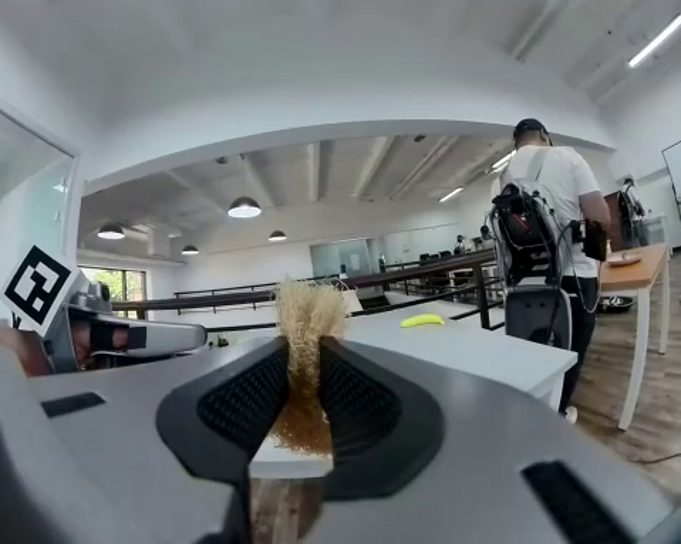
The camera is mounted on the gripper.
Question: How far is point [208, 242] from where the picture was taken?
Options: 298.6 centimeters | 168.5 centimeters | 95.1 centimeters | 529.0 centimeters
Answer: 529.0 centimeters

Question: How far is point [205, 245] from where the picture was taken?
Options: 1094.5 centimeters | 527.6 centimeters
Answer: 527.6 centimeters

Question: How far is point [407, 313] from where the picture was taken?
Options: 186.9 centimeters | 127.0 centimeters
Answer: 127.0 centimeters

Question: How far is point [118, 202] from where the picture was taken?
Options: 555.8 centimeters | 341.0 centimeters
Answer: 341.0 centimeters

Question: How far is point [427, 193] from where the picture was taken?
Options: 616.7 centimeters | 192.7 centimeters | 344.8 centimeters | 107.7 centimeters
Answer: 616.7 centimeters

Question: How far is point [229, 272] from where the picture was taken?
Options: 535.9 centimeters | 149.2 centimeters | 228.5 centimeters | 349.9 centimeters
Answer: 535.9 centimeters

